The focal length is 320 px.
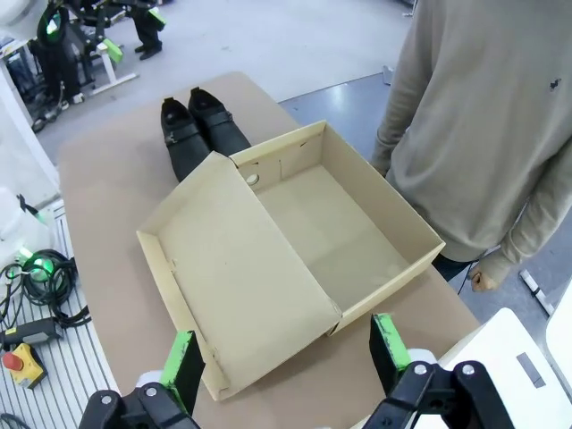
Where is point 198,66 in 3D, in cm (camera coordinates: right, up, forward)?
(-79.3, 139.6, 263.8)

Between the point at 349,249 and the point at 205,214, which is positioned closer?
the point at 205,214

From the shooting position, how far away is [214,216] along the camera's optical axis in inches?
20.99

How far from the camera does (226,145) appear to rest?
0.66m

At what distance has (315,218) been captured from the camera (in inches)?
24.83

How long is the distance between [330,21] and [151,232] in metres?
3.75

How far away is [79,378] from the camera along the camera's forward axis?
543 mm

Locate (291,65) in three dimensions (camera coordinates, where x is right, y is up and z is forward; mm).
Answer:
(46, 1384, 2672)

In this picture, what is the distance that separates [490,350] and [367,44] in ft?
11.21

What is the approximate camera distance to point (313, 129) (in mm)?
612

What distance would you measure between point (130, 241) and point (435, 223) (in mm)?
627

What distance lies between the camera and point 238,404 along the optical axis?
0.44 m

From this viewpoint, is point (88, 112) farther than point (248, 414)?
Yes

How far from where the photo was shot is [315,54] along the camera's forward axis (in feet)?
9.26

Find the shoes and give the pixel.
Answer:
(196, 135)

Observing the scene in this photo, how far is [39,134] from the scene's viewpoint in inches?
83.69

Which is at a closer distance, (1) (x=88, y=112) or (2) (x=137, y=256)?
(2) (x=137, y=256)

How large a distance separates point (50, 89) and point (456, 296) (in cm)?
304.6
